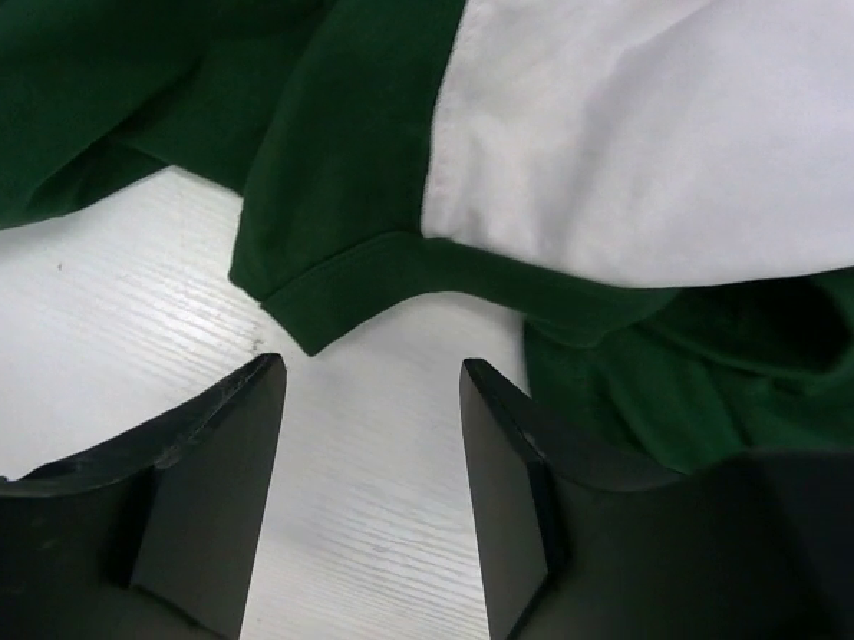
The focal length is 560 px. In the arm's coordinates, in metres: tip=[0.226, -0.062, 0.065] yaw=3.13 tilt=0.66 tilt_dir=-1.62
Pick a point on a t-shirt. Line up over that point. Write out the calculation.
T-shirt: at (673, 217)
Where the gripper would land: (368, 327)
Gap right in the picture ≈ 0.071 m
Gap up in the picture ≈ 0.041 m
Picture right, in the arm's axes = (cos(yaw), sin(yaw)) = (cos(3.13), sin(3.13)) = (-1.000, 0.012)
Picture up, in the arm's axes = (-sin(yaw), cos(yaw)) = (-0.012, -1.000)
Move = gap right × picture right + gap up × picture up = 0.071 × (-1.000, 0.012) + 0.041 × (-0.012, -1.000) = (-0.071, -0.040) m
Target = tip + move = (0.226, -0.062) + (-0.071, -0.040) = (0.155, -0.102) m
Length of the move = √((-0.071)² + (-0.040)²) = 0.081 m
Lined up already (within 0.02 m)? 0.081 ≥ 0.02, so no
